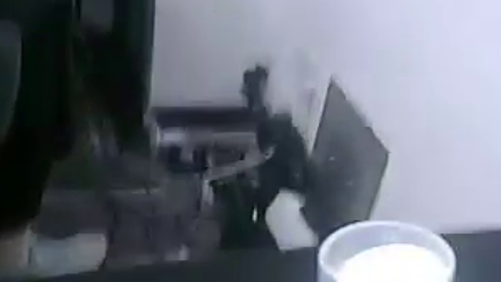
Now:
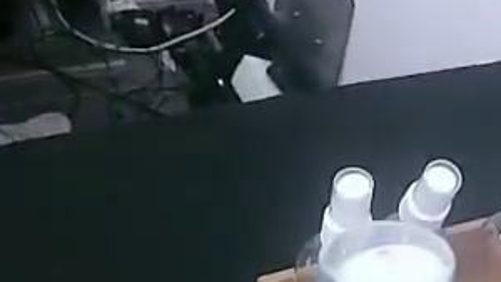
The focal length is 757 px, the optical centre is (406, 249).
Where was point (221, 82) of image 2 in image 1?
[255, 216]
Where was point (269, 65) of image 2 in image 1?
[303, 204]
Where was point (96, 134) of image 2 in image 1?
[146, 270]
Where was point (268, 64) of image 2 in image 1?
[301, 201]
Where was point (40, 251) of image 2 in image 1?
out of view
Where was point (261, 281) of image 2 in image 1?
out of view
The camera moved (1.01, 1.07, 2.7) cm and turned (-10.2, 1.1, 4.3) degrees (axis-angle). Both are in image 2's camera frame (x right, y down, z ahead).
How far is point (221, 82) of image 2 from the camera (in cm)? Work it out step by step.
Match in image 1: (255, 216)
Lens distortion: small
With the camera's turn undone = (255, 216) rotated by (10.2, -1.1, -4.3) degrees = (229, 91)
Parallax in y = 91 − 82 = 9 px, too small to triangulate
Depth ≈ 170.2 cm
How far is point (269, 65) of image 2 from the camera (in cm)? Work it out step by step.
Match in image 1: (303, 204)
Lens distortion: small
With the camera's turn undone = (303, 204) rotated by (10.2, -1.1, -4.3) degrees = (277, 74)
Parallax in y = 74 − 65 = 9 px, too small to triangulate
Depth ≈ 168.9 cm
